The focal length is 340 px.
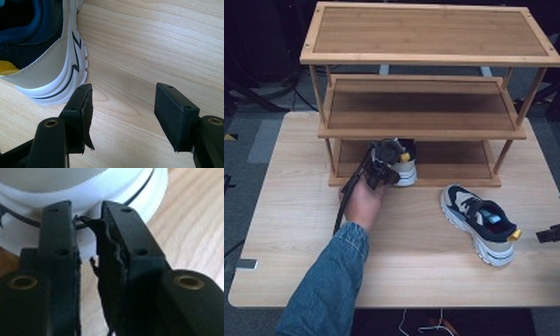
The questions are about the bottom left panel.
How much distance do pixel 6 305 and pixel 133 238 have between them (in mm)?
40

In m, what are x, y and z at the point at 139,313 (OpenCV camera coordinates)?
(0.007, 0.016, 0.089)

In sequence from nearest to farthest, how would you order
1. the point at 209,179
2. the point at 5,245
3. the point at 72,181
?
the point at 72,181
the point at 5,245
the point at 209,179

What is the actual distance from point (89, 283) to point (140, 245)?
5.7 centimetres

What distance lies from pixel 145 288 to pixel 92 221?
4.6 cm

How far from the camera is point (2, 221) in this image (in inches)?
5.00

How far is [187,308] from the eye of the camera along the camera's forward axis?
0.230 feet

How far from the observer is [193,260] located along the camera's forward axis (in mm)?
159

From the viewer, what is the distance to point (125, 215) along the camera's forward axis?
0.10 metres

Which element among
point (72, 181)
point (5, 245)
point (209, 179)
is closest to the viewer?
point (72, 181)

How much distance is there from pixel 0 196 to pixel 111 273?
52mm

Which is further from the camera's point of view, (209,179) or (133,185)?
(209,179)

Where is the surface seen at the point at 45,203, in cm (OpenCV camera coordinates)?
(-2.4, -1.8, 11.8)

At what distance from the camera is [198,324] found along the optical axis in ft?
0.21

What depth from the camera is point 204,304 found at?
0.07 metres

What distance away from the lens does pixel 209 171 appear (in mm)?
168

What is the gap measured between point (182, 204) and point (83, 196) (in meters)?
0.06

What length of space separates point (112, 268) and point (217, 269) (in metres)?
0.08

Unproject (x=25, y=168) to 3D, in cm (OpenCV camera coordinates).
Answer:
(-2.8, -2.7, 10.4)

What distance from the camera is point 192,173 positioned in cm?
16.6

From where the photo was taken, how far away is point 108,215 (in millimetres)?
106

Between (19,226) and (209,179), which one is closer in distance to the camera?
(19,226)
